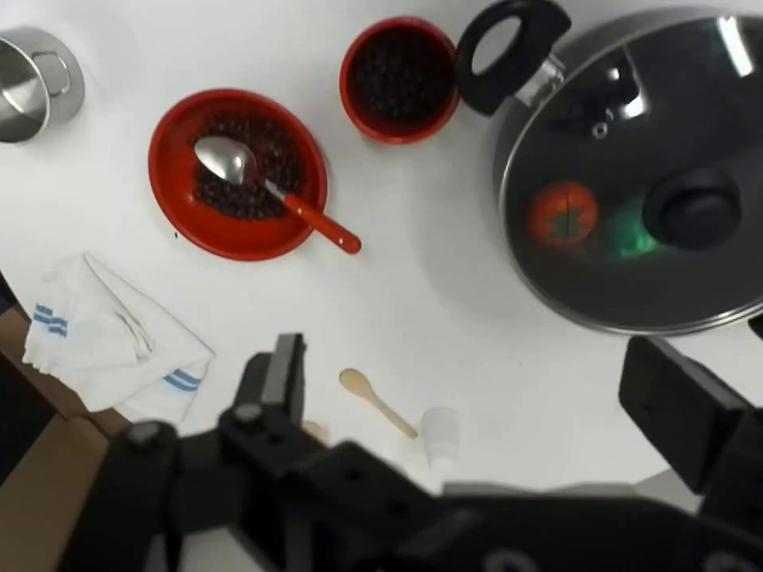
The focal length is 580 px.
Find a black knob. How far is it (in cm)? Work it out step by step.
Position in the image: (691, 205)
Opposite edges: (686, 172), (697, 250)
Apparent size = sqrt((697 - 686)^2 + (250 - 172)^2) = 79 px
Real size ≈ 5.3 cm
Depth = focal length * real size / apparent size = 580 * 5.3 / 79 = 38.9 cm
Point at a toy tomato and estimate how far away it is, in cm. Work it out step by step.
Position in the image: (563, 205)
Opposite edges: (528, 213), (598, 213)
Apparent size = 598 - 528 = 70 px
Real size ≈ 6.1 cm
Depth = focal length * real size / apparent size = 580 * 6.1 / 70 = 50.5 cm
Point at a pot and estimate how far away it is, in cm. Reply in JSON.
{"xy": [13, 82], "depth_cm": 54.2}
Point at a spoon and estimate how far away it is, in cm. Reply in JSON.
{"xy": [225, 153], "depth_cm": 54.2}
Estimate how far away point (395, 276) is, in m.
0.610
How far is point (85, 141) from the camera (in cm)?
57.9
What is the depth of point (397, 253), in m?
0.595
